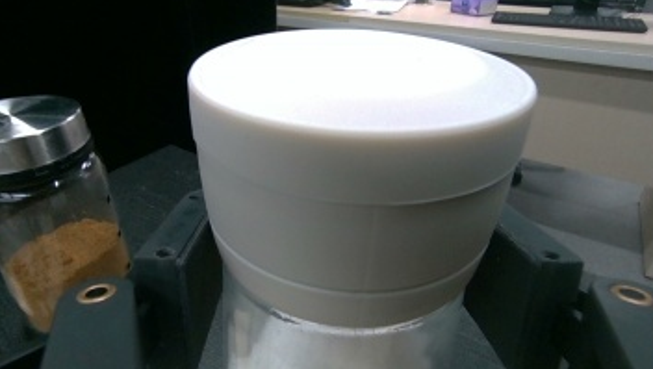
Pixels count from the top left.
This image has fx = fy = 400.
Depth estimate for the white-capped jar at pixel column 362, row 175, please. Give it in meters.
0.052
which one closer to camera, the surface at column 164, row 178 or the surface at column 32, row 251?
surface at column 32, row 251
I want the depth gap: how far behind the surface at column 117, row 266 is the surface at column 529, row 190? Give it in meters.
1.678
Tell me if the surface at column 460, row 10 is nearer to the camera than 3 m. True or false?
True.
